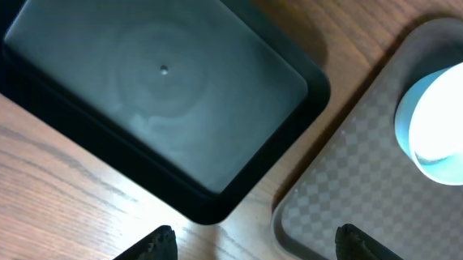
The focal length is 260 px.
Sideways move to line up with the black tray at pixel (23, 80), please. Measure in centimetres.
Roughly 21.4 centimetres to the left for the black tray at pixel (23, 80).
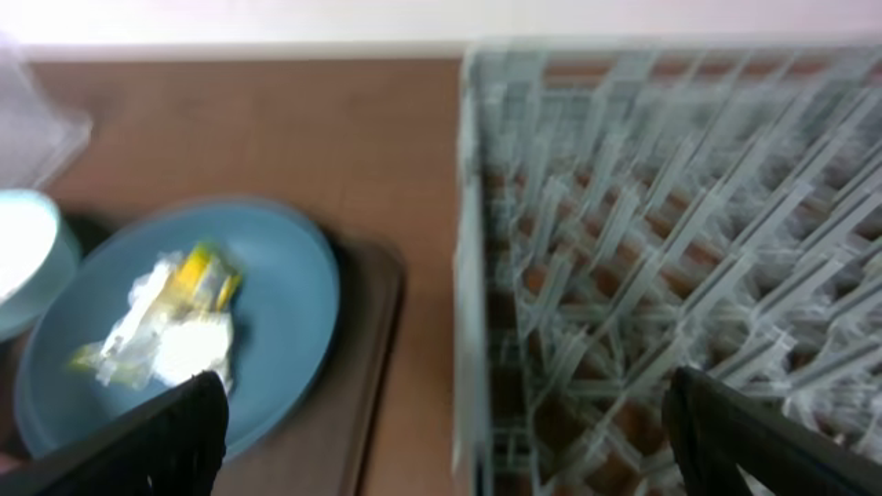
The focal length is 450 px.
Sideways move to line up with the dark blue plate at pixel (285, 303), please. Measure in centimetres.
Roughly 12.0 centimetres to the left for the dark blue plate at pixel (285, 303).
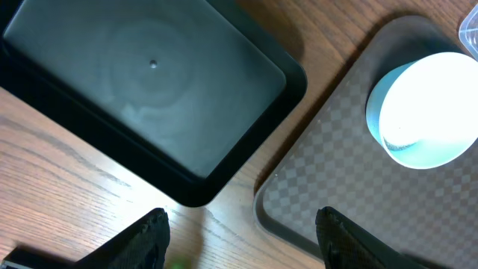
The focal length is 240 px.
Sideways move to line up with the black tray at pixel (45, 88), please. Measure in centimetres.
Roughly 20.0 centimetres to the left for the black tray at pixel (45, 88).
